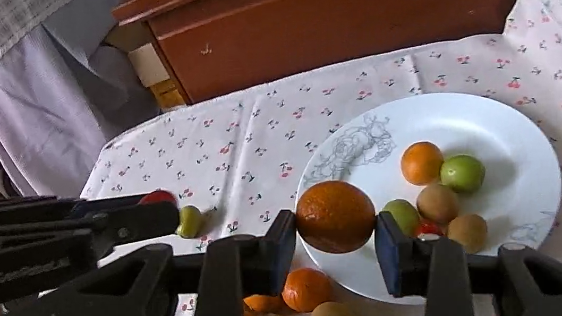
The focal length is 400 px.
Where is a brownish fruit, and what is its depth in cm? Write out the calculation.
Pixel: (337, 216)
Edge pixels: (335, 180), (335, 253)
Span in the image = 253 − 180 = 73 px
Physical span ≈ 2.7 cm
Distance = focal length × physical span / span in the image = 400 × 2.7 / 73 = 14.8 cm
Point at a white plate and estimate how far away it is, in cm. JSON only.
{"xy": [519, 193], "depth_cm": 26.6}
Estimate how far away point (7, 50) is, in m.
0.498
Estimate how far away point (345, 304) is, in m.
0.236
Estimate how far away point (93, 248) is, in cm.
13.1
